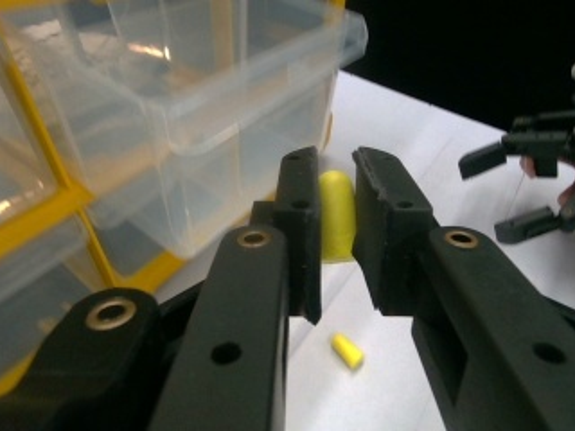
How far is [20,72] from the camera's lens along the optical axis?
159 millimetres

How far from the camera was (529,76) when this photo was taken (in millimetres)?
1001

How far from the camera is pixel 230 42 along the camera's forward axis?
0.231 metres

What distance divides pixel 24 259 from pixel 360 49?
0.195 metres

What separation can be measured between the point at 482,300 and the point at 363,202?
0.046 meters

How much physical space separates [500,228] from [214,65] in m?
0.231

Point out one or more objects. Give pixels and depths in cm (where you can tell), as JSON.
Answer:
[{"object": "yellow earplug", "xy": [336, 214], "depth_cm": 10.5}, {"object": "pulled-out clear drawer", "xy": [225, 115]}]

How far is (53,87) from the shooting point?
0.499 feet

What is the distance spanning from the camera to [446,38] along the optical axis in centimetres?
106.4

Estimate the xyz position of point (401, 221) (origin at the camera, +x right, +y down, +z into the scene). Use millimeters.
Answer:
(24, 1, 81)

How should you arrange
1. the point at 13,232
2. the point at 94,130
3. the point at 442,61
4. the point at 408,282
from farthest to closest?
the point at 442,61, the point at 13,232, the point at 94,130, the point at 408,282

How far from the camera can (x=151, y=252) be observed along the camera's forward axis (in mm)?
289

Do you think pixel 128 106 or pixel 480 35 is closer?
pixel 128 106

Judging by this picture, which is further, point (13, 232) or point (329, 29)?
point (13, 232)

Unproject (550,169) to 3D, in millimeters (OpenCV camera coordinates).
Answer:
(231, -40, 328)

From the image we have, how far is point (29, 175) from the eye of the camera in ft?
0.617

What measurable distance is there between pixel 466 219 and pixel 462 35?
882 mm

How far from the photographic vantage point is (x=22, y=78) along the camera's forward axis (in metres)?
0.161
